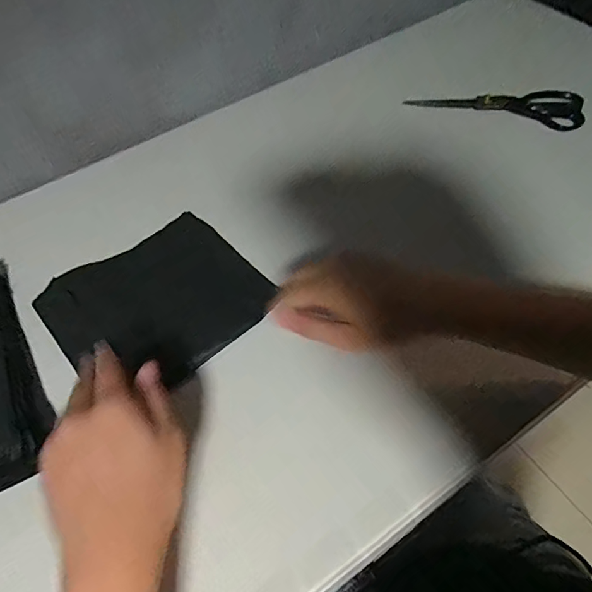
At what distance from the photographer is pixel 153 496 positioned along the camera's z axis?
278mm

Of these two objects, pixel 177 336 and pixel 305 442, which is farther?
pixel 177 336

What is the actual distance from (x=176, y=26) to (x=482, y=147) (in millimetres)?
482

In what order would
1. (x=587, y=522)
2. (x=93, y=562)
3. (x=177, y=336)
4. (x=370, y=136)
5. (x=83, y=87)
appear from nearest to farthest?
(x=93, y=562), (x=177, y=336), (x=83, y=87), (x=370, y=136), (x=587, y=522)

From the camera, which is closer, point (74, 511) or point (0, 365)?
point (74, 511)

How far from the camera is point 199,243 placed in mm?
558

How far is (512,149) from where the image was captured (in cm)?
67.0

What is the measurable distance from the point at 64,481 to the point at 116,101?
1.723ft

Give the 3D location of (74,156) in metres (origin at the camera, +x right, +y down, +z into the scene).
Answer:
(-0.304, -0.192, 0.610)

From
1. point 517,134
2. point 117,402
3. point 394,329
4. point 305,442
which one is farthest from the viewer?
point 517,134

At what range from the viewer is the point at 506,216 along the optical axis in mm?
720

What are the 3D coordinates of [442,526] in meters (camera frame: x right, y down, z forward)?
(0.152, 0.239, 0.461)

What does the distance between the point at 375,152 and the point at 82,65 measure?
452 millimetres

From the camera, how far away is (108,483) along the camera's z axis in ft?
0.883

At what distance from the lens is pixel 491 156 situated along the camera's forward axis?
0.693 metres

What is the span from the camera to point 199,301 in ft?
1.690

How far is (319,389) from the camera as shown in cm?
44.3

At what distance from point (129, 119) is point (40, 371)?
373mm

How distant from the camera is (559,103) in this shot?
0.638 meters

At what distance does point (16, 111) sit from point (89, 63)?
0.359ft

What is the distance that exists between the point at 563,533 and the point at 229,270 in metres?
1.073

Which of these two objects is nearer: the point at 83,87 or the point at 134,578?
the point at 134,578

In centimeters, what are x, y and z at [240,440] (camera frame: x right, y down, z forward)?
(-5.3, 13.9, 42.5)
